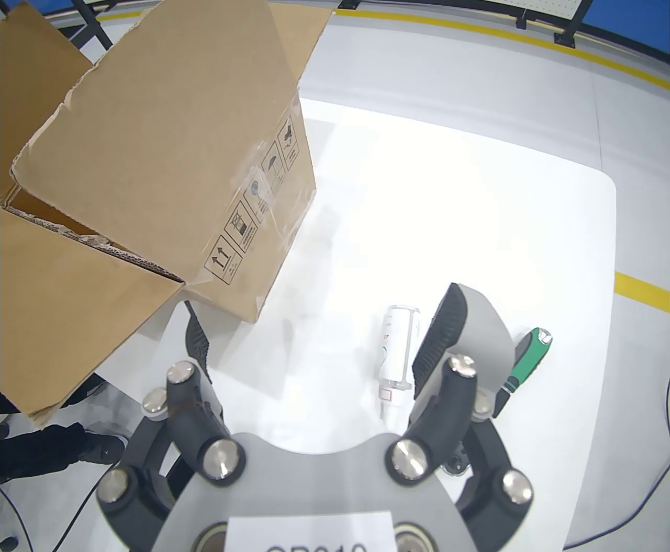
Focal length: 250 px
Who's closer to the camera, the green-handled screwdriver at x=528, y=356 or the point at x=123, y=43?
the point at x=123, y=43
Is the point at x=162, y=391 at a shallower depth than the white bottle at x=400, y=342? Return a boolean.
true
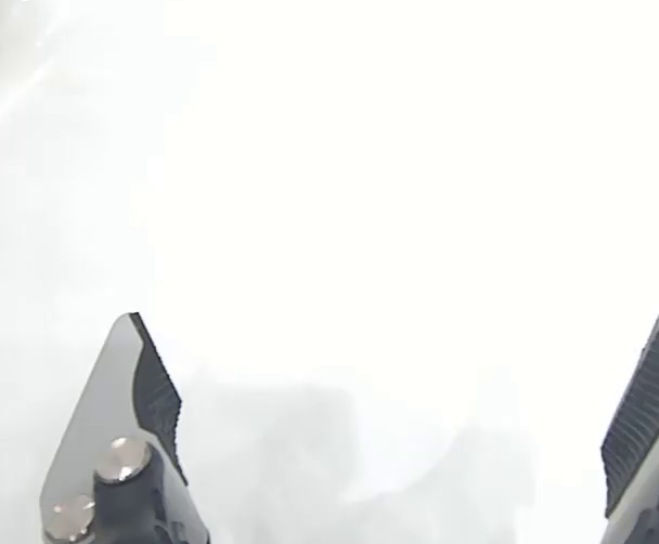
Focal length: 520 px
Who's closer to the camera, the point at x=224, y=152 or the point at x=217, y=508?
the point at x=217, y=508
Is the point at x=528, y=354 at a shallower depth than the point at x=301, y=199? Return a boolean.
true
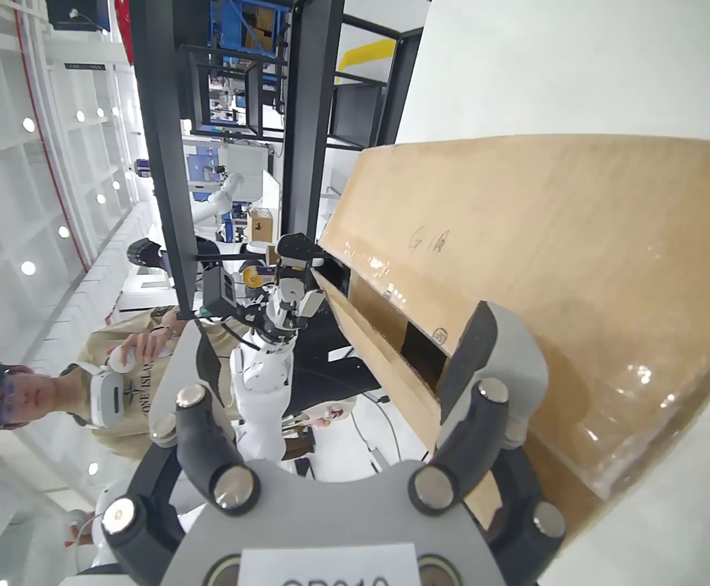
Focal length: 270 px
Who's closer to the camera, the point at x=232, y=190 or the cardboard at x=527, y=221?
the cardboard at x=527, y=221
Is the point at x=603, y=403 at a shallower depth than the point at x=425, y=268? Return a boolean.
true
